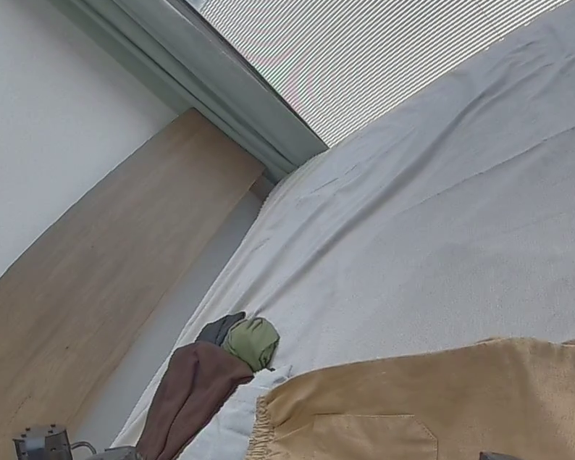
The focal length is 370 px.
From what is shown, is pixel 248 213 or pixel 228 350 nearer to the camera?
pixel 228 350

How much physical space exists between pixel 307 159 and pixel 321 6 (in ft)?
1.811

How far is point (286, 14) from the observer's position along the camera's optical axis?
4.023 feet

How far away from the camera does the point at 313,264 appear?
700mm

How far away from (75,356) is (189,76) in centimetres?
103.3

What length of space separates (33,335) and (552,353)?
1.053 m

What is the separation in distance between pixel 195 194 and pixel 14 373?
0.800 meters

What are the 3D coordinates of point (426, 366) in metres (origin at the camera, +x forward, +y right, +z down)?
(0.265, 0.107, 0.104)

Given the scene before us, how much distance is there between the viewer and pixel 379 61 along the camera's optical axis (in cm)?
119.8

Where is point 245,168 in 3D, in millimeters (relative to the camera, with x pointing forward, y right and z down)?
(1499, -167, -247)

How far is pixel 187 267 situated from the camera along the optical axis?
3.859 ft

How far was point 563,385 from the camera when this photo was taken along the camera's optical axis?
193mm

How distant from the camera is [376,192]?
0.715 meters

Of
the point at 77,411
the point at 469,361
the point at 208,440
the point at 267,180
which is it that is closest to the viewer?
the point at 469,361

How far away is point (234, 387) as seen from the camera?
1.693 ft

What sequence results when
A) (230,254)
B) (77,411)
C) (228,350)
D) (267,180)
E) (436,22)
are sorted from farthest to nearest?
(267,180), (230,254), (436,22), (77,411), (228,350)

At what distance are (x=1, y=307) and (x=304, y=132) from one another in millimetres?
1136

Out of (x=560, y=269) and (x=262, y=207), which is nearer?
(x=560, y=269)

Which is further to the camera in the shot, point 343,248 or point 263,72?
point 263,72

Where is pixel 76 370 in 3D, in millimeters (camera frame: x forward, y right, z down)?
(852, -550, 350)

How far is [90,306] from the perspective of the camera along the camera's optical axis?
95.1cm

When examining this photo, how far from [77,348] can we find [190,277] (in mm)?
414

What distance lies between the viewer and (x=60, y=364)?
0.836 metres
